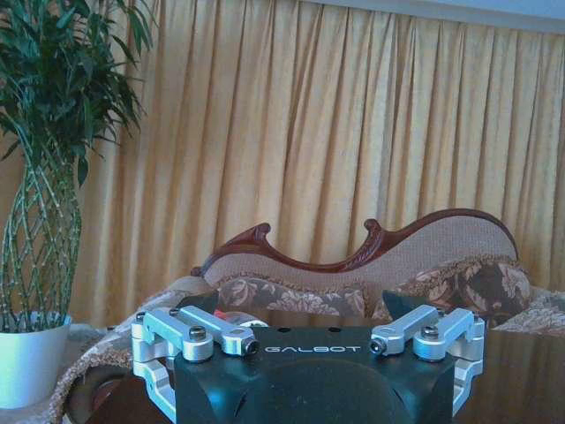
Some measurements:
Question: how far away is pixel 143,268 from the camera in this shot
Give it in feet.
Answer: roughly 7.4 ft

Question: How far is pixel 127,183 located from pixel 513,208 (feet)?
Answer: roughly 8.6 ft

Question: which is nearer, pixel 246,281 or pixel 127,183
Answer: pixel 246,281

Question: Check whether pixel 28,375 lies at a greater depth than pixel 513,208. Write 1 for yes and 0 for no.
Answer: 0

